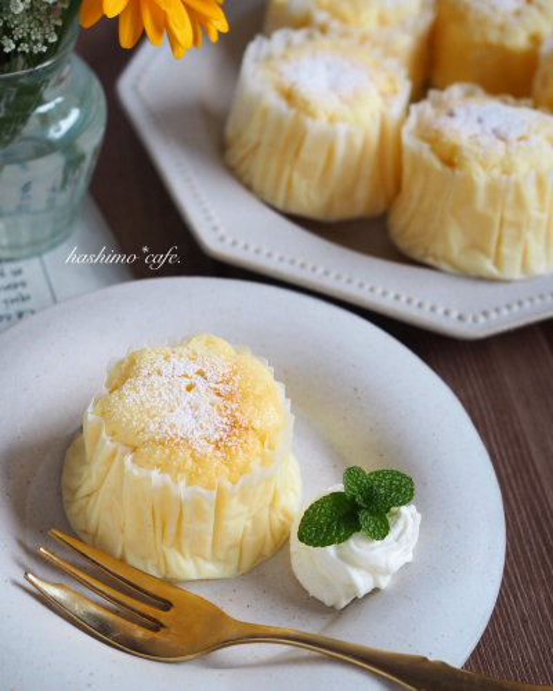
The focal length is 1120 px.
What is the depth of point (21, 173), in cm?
37.6
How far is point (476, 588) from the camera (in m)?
0.301
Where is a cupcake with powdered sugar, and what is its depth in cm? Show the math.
Position in the image: (184, 462)
Endpoints: (137, 567), (234, 348)
Size in the image = √((234 - 137)² + (567 - 348)²) = 240 px
True size ≈ 6.7 cm
Depth = focal length · true size / size in the image = 1120 · 6.7 / 240 = 31.3 cm
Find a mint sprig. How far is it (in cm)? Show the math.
Position in the image: (355, 507)
Endpoints: (297, 538), (411, 478)
Size in the image = √((411 - 297)² + (538 - 478)²) = 129 px
True size ≈ 3.5 cm
Depth = focal length · true size / size in the image = 1120 · 3.5 / 129 = 30.4 cm
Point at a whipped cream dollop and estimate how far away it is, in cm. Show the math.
Position in the image: (354, 559)
Endpoints: (299, 579), (418, 534)
Size in the image = √((418 - 299)² + (579 - 534)²) = 127 px
True size ≈ 3.5 cm
Depth = focal length · true size / size in the image = 1120 · 3.5 / 127 = 30.9 cm
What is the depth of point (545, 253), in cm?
41.2
